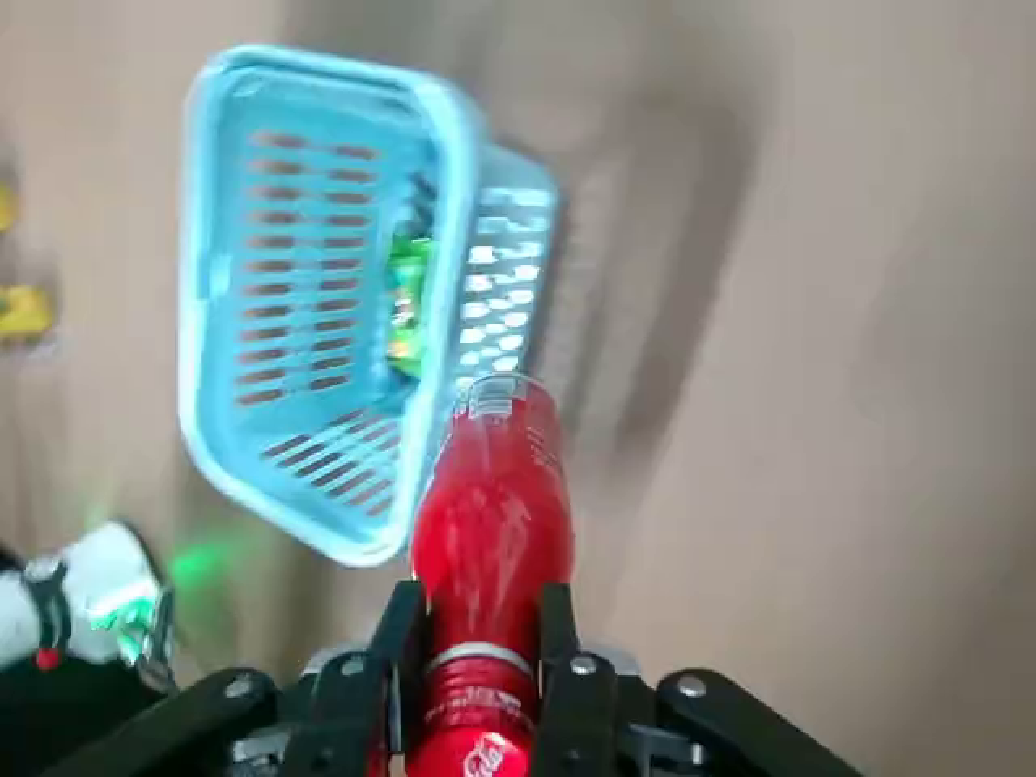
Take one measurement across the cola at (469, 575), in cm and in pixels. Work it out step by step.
Physical span: about 4.4 cm
Edge pixels: (413, 574), (570, 577)
Apparent span = sqrt((570 - 413)^2 + (577 - 574)^2) = 157 px
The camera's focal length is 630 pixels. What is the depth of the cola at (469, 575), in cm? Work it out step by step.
Distance = focal length * physical span / apparent span = 630 * 4.4 / 157 = 17.7 cm
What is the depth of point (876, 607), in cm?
44.7
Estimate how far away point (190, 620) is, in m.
0.922
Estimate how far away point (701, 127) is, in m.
0.437
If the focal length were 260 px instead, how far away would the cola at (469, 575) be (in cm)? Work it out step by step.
Distance = focal length * physical span / apparent span = 260 * 4.4 / 157 = 7.3 cm
